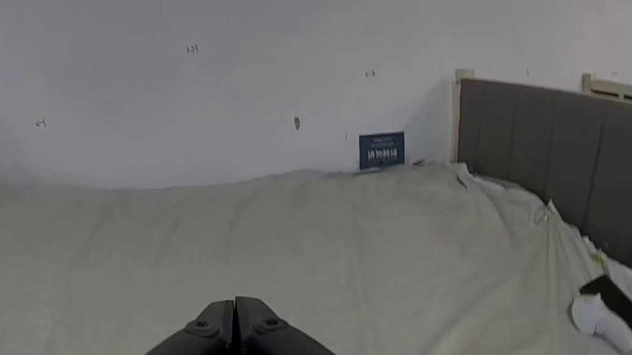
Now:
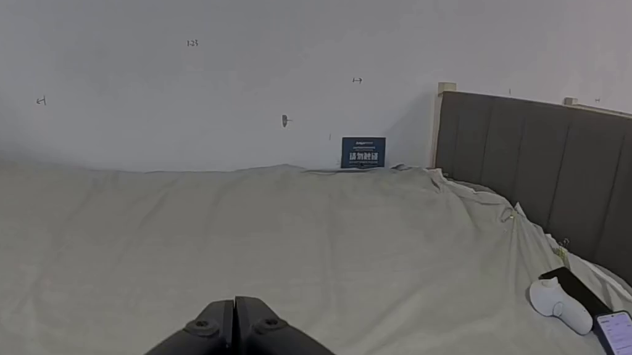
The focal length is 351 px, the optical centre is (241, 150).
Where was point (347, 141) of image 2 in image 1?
[364, 139]
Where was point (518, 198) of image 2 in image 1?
[550, 195]
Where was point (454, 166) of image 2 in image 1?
[479, 159]
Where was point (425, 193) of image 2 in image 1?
[452, 194]
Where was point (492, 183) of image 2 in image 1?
[522, 178]
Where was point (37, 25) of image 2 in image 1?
[29, 45]
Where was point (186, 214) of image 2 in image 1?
[201, 241]
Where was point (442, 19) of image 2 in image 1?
[454, 2]
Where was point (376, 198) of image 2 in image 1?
[402, 204]
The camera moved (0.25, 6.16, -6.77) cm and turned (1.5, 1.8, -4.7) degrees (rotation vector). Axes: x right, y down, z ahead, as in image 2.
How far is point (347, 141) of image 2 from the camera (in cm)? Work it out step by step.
In image 1: (364, 139)
Lens distortion: small
Without the rotation = (364, 139) rotated by (-1.5, -1.8, 4.7) degrees = (352, 158)
Disparity in y = 158 - 141 = 17 px
Pixels from centre = 158 - 150 = 8 px
Depth = (focal length × move down - pixels from centre × move ahead) / disparity = (351 × 6.16 - 8 × (-6.77)) / 17 = (2162.16 - (-54.16)) / 17 = 2216.32 / 17 = 130.4 cm
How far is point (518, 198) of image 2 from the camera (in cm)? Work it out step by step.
In image 1: (550, 195)
Lens distortion: too large to triangulate
Estimated depth ≈ 69.2 cm
